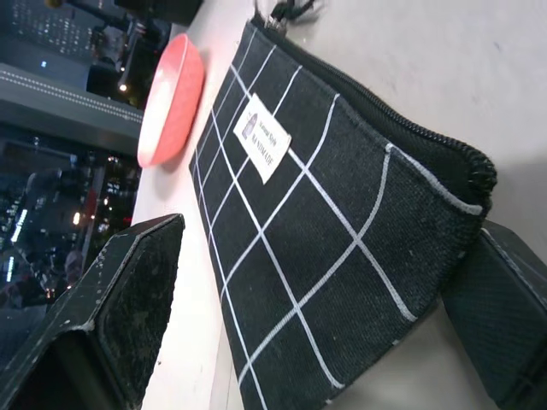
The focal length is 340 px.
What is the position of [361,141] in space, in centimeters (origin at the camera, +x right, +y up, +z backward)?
(2.7, 2.1, -10.5)

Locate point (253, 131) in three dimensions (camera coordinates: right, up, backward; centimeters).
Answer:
(-1.0, 3.8, -16.9)

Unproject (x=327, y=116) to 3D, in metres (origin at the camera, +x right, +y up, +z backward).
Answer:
(0.019, 0.033, -0.120)

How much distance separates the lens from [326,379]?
10.4 cm

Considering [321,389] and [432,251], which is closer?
[432,251]

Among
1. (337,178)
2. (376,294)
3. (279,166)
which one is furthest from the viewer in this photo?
(279,166)

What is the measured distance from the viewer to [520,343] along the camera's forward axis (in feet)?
0.20

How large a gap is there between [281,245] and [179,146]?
0.28 m

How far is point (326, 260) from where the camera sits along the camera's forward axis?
10.5 cm

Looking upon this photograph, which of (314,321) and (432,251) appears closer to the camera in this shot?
(432,251)

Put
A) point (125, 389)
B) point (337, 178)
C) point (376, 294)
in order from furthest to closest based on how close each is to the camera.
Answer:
point (337, 178), point (376, 294), point (125, 389)

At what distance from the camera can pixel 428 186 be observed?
0.08 metres

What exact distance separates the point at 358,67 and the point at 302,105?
0.113 feet

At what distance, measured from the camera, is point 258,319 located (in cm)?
13.8

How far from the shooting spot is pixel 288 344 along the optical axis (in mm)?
120

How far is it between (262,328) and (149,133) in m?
0.36

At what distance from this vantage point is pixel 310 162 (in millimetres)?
123

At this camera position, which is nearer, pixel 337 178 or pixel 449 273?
pixel 449 273

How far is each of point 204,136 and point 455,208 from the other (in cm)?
20.6

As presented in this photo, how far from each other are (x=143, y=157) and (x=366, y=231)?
0.38 m

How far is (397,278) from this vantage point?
0.09m

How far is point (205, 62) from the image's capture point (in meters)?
0.36

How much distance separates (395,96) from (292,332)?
0.09 meters
